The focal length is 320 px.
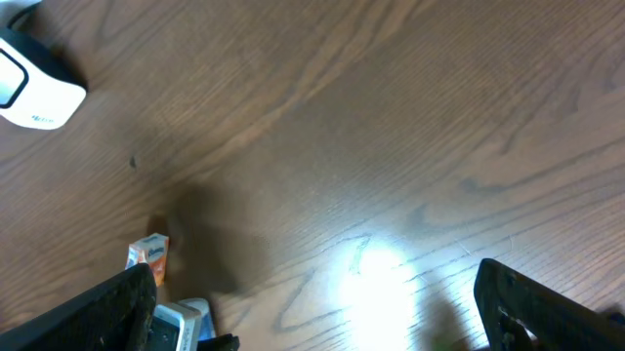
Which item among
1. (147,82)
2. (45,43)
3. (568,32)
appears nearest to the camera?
(568,32)

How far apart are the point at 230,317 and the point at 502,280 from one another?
440 millimetres

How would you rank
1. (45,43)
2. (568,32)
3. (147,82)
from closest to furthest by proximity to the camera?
1. (568,32)
2. (147,82)
3. (45,43)

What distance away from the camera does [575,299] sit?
345 mm

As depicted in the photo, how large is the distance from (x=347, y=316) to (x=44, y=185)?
50.4 cm

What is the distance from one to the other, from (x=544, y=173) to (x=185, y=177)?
1.426 ft

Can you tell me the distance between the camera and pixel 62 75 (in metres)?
0.43

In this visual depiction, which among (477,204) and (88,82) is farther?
(88,82)

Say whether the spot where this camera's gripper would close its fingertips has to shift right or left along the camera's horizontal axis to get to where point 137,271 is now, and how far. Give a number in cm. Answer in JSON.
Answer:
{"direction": "left", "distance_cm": 4.8}

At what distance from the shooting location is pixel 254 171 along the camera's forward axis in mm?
412

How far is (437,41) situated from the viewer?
1.125 feet

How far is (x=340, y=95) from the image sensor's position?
1.227 ft

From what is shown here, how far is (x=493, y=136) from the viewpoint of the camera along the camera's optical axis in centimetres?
34.3

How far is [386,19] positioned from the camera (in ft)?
1.15

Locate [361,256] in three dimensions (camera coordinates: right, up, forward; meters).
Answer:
(0.065, -0.103, 0.395)

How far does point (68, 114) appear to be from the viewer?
1.501ft

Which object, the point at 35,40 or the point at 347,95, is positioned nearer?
the point at 347,95

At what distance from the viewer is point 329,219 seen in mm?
398

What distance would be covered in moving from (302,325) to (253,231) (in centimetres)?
14.3

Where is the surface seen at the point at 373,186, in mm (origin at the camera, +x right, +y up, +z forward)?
(76, -15, 380)

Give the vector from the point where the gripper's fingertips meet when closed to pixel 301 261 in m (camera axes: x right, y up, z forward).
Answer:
(-0.011, -0.080, 0.319)

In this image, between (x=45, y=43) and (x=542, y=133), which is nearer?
(x=542, y=133)

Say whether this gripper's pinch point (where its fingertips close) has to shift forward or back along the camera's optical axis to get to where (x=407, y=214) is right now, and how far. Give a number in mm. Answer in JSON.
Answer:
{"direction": "forward", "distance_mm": 280}

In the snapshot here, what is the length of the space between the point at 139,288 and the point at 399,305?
1.208 ft

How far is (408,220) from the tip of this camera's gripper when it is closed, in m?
0.30

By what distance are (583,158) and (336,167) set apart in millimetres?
259

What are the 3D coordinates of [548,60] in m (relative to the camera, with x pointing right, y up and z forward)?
(0.245, 0.116, 0.322)
